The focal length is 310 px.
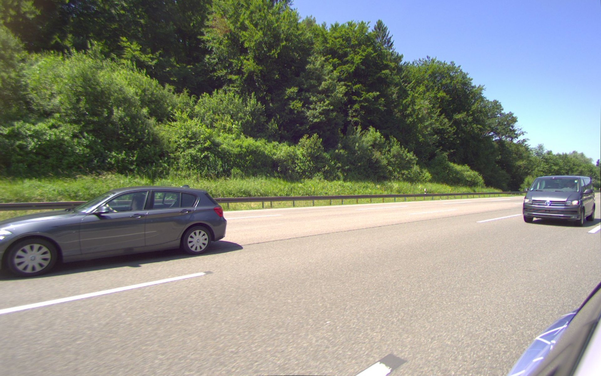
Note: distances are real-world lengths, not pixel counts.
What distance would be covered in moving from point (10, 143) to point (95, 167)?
4.09m

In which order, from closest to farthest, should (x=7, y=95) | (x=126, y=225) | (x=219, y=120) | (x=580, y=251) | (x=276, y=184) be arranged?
(x=126, y=225) < (x=580, y=251) < (x=7, y=95) < (x=276, y=184) < (x=219, y=120)

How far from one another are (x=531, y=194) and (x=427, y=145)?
47.7 m

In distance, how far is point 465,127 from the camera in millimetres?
63083

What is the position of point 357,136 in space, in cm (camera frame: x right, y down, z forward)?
(728, -550, 3713)

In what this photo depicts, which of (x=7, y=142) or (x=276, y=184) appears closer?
(x=7, y=142)

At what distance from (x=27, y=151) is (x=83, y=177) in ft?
9.68

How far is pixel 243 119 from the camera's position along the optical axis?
101ft

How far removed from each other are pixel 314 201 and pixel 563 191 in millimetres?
15102

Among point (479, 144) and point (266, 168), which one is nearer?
point (266, 168)

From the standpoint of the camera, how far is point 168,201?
6.66 metres

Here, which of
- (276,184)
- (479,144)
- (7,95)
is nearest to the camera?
(7,95)

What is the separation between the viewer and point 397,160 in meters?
41.7

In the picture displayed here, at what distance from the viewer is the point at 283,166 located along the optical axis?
28.5 m

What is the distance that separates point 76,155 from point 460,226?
68.1ft

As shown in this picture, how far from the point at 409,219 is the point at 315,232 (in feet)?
18.8

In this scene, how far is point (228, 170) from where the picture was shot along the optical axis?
25.7 m

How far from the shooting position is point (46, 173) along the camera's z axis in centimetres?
1783

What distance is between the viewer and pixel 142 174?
68.0 ft

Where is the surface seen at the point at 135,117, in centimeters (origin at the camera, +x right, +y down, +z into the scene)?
(-1219, -486, 2348)

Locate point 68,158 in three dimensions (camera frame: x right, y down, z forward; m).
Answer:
(-13.45, -1.50, 18.31)

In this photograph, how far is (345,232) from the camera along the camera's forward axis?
388 inches

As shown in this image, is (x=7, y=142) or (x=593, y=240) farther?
(x=7, y=142)
